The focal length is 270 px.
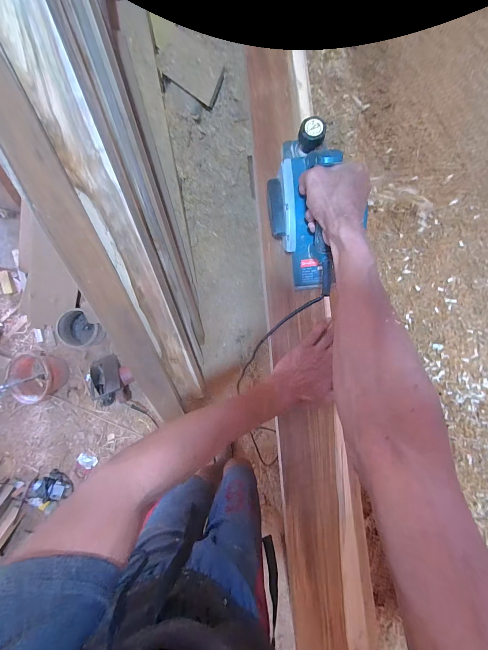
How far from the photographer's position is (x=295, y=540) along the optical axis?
45.8 cm

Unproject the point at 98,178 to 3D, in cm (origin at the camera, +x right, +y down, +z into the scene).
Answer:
(-35.7, -36.0, 65.8)

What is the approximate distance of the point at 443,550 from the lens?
17.6 centimetres

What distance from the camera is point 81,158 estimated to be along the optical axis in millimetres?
630

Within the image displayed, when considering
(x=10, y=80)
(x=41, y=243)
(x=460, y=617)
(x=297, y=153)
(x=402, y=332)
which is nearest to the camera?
(x=460, y=617)

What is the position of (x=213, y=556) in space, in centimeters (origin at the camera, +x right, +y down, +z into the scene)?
(-6.1, 46.5, 53.8)

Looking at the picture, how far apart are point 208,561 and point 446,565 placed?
1.646 ft

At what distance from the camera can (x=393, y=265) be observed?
1.846 ft

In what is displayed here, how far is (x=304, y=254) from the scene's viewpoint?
45.1 cm

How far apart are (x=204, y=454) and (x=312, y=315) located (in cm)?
30.1

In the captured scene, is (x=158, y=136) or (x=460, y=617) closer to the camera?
(x=460, y=617)

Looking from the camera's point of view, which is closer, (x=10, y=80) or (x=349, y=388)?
(x=349, y=388)

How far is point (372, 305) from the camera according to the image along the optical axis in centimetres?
28.1

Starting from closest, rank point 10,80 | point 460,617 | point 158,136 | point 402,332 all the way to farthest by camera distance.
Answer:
point 460,617 → point 402,332 → point 10,80 → point 158,136

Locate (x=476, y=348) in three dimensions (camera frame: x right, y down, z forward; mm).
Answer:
(436, 44, 500)

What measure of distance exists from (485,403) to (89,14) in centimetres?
114.4

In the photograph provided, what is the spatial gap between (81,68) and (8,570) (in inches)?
31.89

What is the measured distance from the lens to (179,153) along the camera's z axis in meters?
0.98

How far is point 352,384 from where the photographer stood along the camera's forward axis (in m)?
0.27

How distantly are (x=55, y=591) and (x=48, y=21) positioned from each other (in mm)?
816

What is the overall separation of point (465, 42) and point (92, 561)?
0.99 meters

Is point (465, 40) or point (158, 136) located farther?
point (158, 136)

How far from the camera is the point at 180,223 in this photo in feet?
3.61
